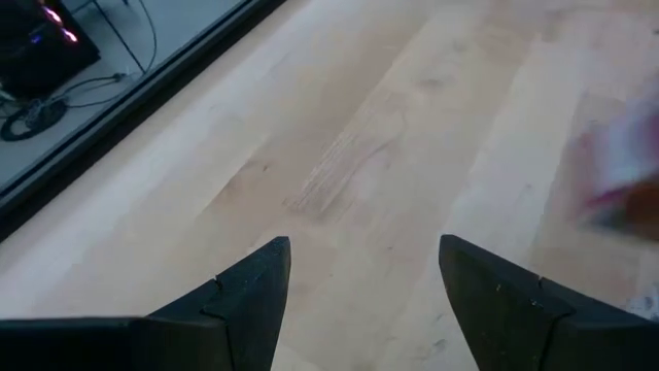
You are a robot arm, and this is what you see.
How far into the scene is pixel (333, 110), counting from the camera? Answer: about 25.6 centimeters
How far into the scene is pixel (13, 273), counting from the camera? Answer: about 20.7 centimeters
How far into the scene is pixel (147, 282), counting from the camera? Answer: about 19.3 centimeters
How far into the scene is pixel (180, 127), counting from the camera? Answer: about 26.7 centimeters
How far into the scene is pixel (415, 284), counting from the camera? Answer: about 17.3 centimeters
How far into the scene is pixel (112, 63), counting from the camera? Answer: about 207.5 centimeters
